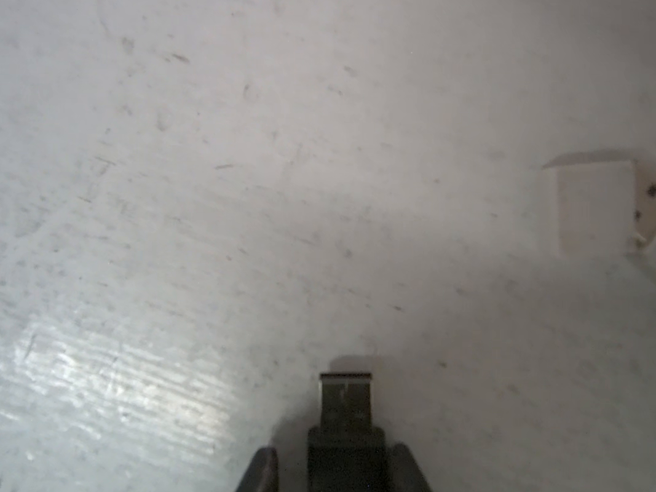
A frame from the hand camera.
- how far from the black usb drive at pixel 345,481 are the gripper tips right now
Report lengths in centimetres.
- Close to 0.7 cm.
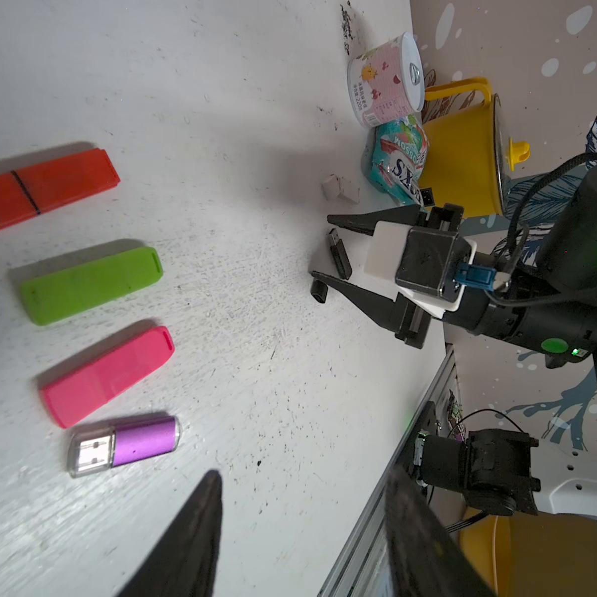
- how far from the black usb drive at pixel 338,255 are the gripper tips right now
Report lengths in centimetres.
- Close to 25.1 cm.
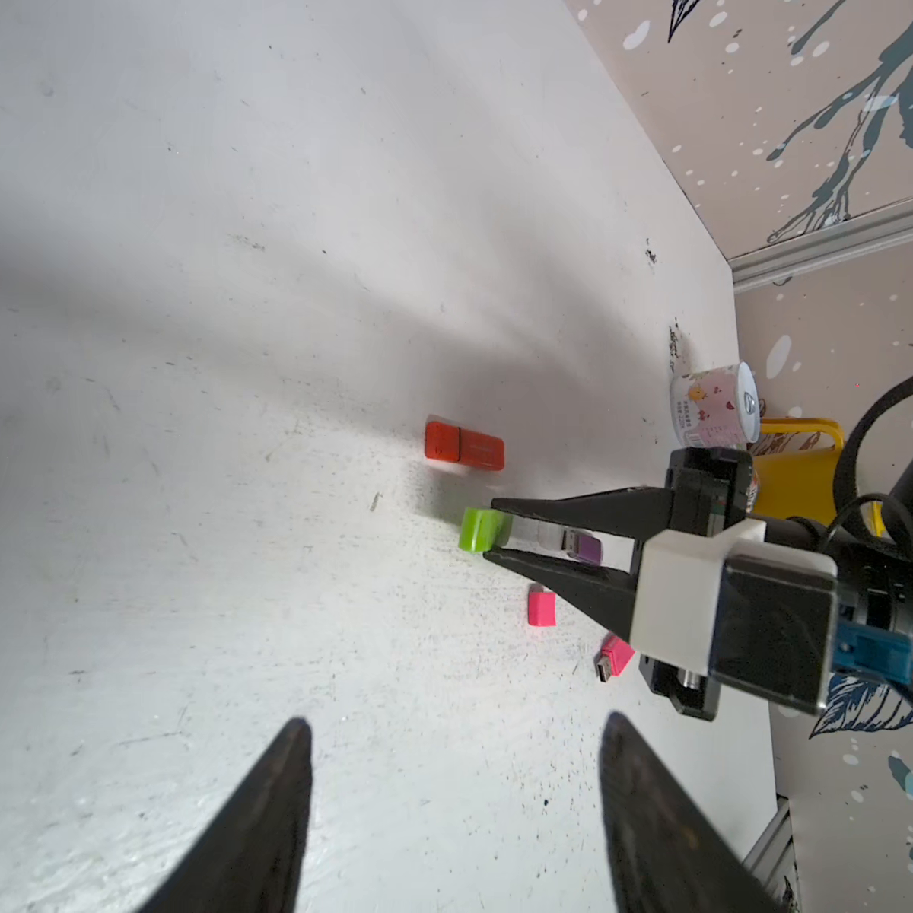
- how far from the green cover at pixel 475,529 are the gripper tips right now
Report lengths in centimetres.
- Close to 14.1 cm.
